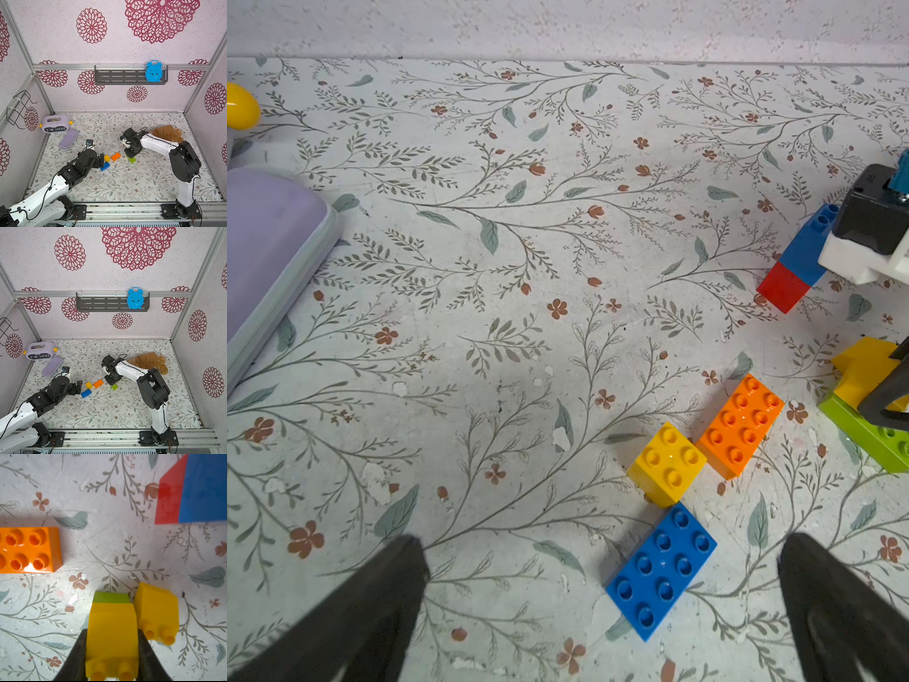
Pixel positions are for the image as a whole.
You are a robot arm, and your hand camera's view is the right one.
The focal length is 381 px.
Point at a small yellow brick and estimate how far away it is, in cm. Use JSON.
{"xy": [666, 464], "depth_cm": 22.0}
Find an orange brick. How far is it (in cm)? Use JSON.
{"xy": [739, 425], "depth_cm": 25.4}
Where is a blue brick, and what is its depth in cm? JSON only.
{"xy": [660, 570], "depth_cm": 21.4}
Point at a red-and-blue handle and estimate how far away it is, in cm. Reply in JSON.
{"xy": [799, 266], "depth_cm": 28.7}
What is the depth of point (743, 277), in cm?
33.1
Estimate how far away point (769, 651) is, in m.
0.216
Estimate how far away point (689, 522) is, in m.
0.222
